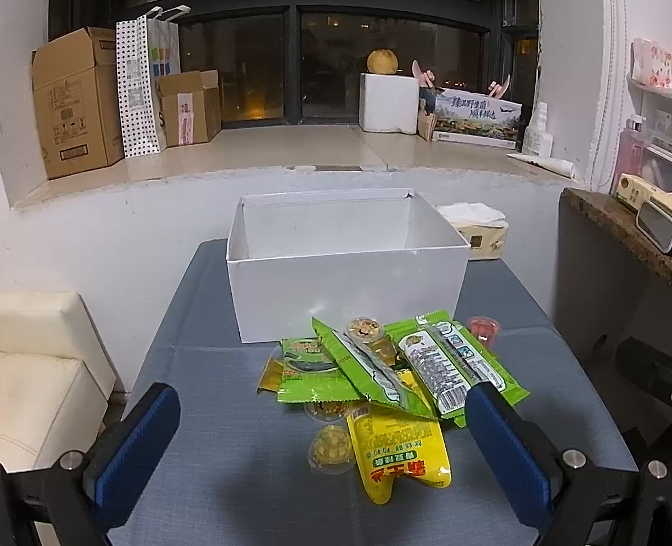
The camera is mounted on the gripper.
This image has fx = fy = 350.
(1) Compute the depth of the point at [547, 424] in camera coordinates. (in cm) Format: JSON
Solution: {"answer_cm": 30.9}
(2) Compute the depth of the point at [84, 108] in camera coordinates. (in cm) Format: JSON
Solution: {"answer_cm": 62.7}
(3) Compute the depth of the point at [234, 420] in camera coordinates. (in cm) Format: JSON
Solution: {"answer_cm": 31.9}
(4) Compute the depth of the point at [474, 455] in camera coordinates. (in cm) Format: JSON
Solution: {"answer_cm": 28.8}
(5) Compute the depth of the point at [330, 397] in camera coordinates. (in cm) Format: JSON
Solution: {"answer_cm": 27.3}
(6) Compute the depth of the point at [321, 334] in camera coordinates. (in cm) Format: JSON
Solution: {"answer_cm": 33.8}
